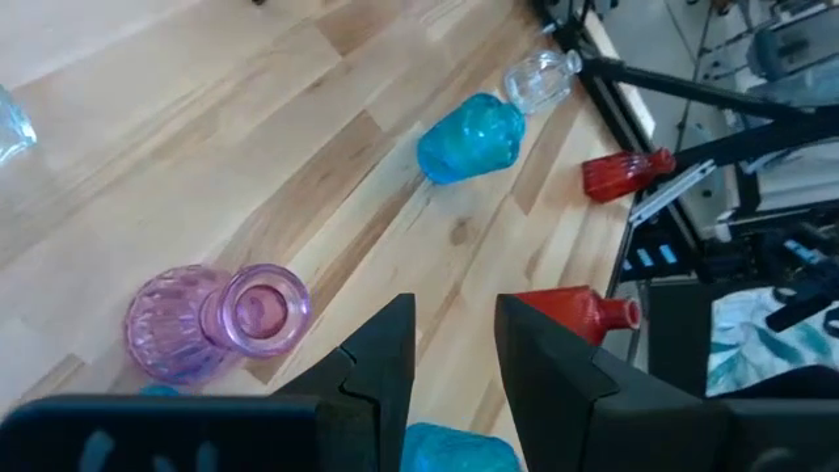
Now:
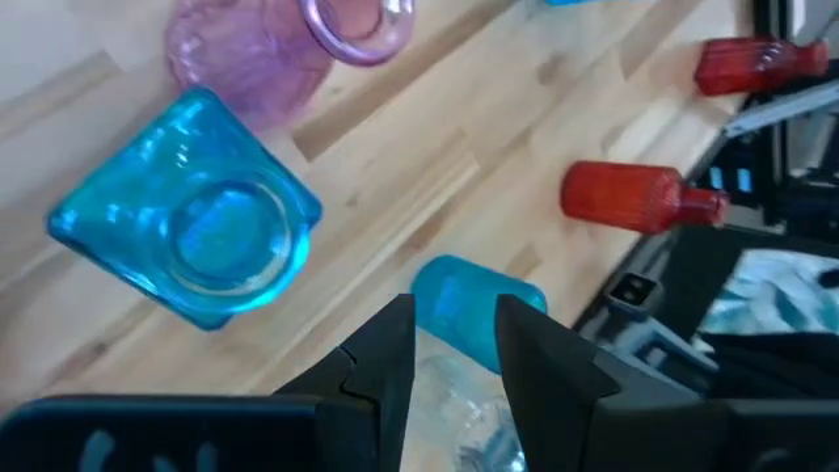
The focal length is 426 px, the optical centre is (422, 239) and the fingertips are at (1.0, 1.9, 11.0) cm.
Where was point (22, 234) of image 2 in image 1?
out of view
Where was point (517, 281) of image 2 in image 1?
[481, 436]
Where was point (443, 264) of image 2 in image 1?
[417, 429]
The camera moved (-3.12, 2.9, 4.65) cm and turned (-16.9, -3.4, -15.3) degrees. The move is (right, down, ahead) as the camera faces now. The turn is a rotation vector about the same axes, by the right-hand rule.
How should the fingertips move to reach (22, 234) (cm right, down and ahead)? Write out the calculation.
Same point in image 1: out of view, so can't triangulate
Depth ≈ 19.2 cm
Right of the camera ≈ -18.3 cm
Down from the camera ≈ -0.3 cm
Offset = (right, down, depth) - fingertips = (-18.3, -0.3, 19.2) - (1.0, 1.9, 11.0) = (-19.3, -2.2, 8.2) cm
Would the fingertips close on that exact spot? no
